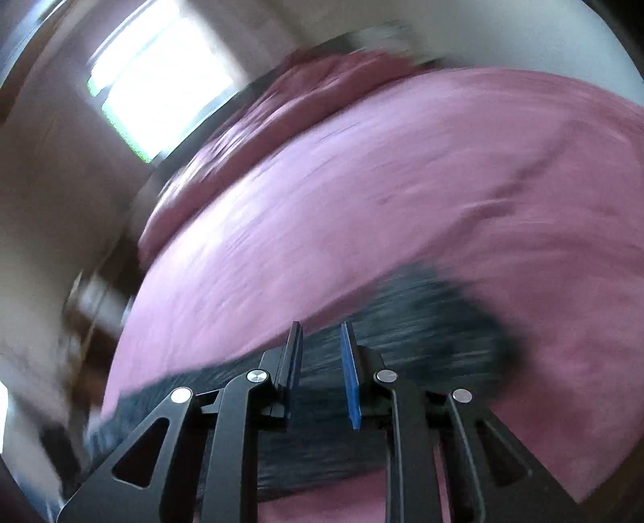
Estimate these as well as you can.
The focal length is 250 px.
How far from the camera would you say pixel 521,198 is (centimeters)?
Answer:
18.6 cm.
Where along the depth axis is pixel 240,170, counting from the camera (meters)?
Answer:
1.061 m.
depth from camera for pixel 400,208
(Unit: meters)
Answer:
0.281 m.
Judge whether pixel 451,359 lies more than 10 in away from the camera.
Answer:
No.
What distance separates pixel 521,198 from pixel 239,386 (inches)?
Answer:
10.9 in.
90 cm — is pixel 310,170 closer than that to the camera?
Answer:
Yes.
